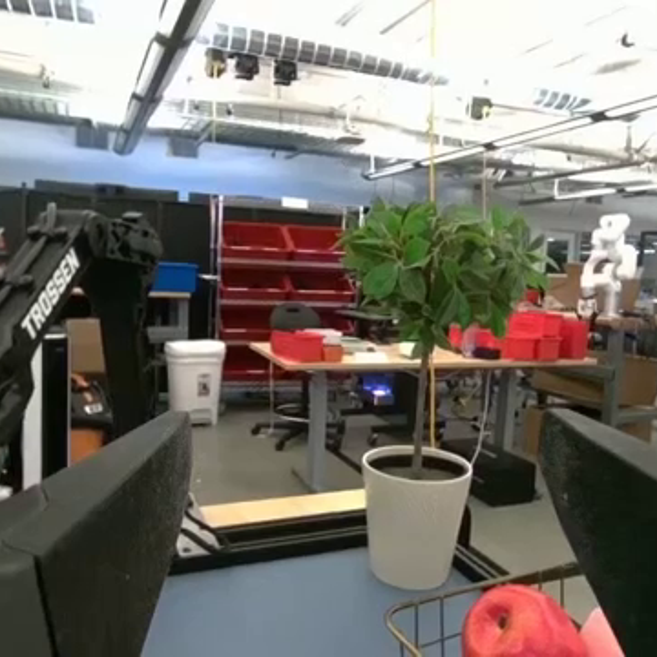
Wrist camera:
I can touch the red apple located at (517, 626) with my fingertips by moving 13 cm to the right, 27 cm down and 20 cm forward.
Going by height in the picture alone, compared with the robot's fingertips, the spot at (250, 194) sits higher.
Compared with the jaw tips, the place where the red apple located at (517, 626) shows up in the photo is lower.
